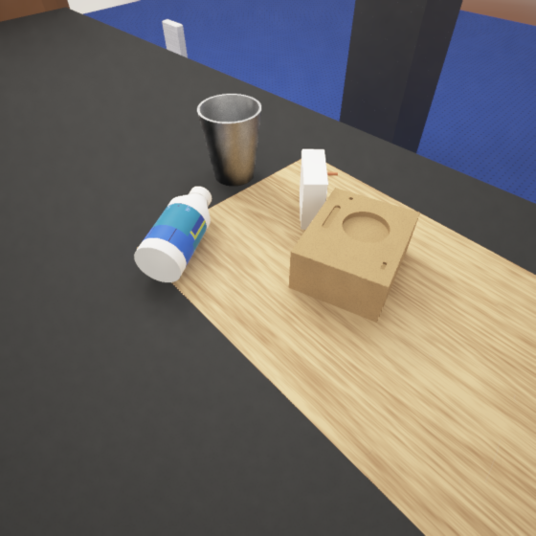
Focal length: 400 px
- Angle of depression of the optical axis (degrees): 47 degrees
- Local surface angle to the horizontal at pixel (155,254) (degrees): 89 degrees
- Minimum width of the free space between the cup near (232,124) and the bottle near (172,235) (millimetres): 63 millimeters
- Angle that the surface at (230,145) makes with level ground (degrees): 83 degrees
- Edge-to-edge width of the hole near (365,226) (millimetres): 54 millimeters
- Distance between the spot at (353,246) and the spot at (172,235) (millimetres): 202 millimeters
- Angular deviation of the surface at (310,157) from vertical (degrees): 90 degrees
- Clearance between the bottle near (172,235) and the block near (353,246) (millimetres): 119 millimeters
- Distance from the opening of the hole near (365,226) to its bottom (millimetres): 8 millimeters
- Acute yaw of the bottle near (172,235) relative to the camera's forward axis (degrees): 15 degrees
